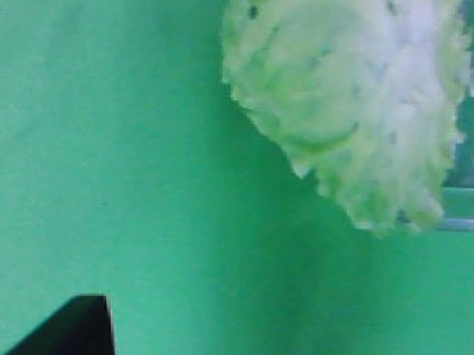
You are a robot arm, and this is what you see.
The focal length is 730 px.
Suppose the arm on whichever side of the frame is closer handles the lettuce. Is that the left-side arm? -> no
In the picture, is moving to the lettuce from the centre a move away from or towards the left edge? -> away from
